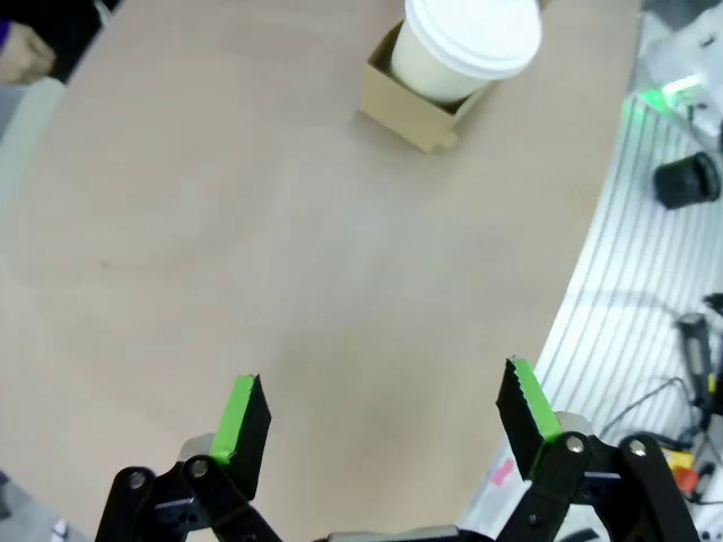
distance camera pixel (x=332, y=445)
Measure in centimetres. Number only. 37.3
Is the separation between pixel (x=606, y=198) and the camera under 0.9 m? yes
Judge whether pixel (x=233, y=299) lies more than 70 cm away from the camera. no
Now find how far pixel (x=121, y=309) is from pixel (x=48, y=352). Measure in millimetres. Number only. 117
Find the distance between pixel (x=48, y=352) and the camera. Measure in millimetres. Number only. 352
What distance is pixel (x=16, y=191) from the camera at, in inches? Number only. 13.8
